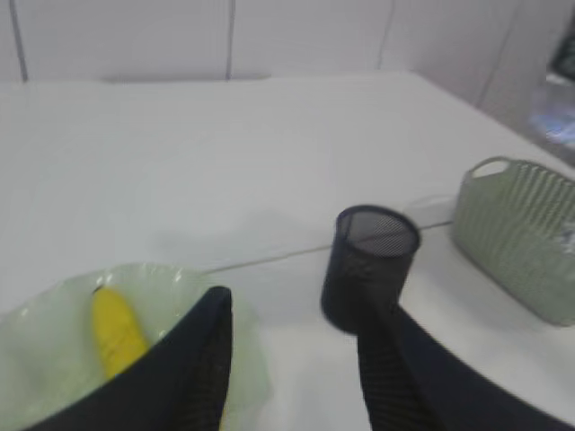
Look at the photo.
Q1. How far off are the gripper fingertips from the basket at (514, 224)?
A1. approximately 434 mm

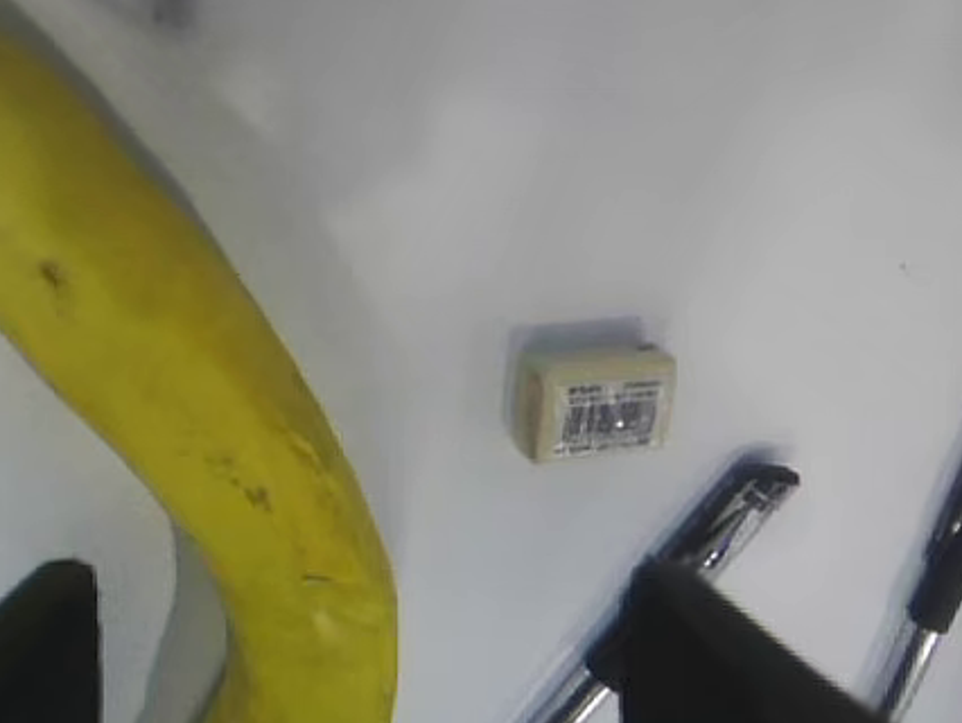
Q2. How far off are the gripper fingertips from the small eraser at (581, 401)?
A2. approximately 116 mm

